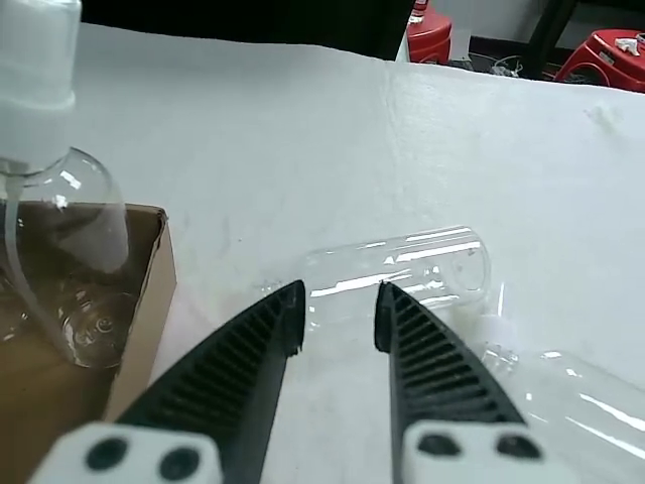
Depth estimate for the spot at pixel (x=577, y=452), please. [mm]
202 mm
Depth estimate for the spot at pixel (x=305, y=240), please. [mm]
258 mm
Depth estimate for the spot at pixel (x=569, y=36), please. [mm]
1672 mm
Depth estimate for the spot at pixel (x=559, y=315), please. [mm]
247 mm
